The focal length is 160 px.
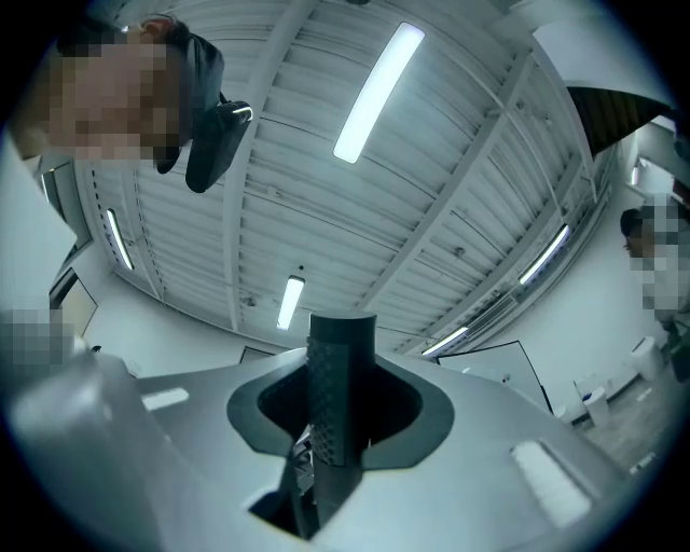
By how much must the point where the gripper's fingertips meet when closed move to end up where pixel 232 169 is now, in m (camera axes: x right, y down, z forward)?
(-0.971, -0.908, 1.006)

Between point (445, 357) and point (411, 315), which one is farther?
point (411, 315)

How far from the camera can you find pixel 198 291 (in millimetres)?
2368

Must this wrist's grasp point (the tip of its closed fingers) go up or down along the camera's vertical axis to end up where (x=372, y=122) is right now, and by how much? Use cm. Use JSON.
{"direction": "up", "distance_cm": 103.6}

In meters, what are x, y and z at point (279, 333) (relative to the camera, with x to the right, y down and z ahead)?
(-1.369, 1.349, 3.124)

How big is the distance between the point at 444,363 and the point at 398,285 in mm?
1320

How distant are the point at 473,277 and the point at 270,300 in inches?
129.44

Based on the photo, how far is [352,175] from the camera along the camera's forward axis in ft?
4.597

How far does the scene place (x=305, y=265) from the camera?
203.9 centimetres

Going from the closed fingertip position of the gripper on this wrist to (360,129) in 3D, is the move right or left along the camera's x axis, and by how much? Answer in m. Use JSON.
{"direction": "right", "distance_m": 0.108}

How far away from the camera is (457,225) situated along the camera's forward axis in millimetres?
1711

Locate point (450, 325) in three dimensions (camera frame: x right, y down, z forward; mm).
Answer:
(1972, 1064, 2689)

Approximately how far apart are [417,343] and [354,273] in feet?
7.706

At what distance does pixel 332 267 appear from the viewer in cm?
207.0

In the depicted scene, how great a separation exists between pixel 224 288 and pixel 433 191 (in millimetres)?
3197

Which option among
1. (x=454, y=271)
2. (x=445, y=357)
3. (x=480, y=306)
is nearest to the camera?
(x=445, y=357)

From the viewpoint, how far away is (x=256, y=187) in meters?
1.419

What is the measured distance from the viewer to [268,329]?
3027 mm

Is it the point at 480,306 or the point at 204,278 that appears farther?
the point at 480,306

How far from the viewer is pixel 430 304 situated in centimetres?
259.2

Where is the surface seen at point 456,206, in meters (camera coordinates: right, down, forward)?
(1.248, -0.703, 1.567)

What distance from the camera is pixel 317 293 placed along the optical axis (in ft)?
7.764

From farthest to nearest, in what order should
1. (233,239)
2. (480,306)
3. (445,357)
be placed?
(480,306) > (233,239) > (445,357)

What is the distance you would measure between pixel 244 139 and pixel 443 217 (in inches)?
76.59

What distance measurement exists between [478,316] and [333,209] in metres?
3.551

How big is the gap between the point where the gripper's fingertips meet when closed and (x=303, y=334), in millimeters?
3402

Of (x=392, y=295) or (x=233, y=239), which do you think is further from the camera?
(x=392, y=295)
